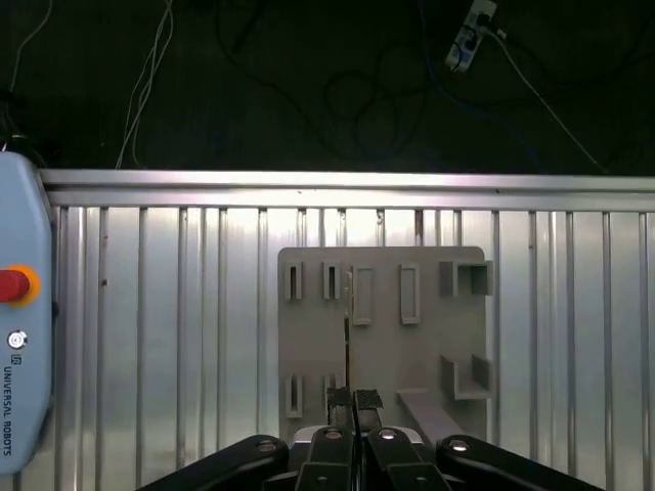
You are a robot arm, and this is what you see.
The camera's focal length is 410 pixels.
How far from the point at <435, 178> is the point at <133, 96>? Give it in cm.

about 116.5 cm

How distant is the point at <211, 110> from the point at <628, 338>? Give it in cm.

about 118.8 cm

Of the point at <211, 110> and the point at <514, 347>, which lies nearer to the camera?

the point at <514, 347>

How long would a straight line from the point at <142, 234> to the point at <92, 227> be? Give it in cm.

about 5.0 cm

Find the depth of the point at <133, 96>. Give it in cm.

about 124.7 cm

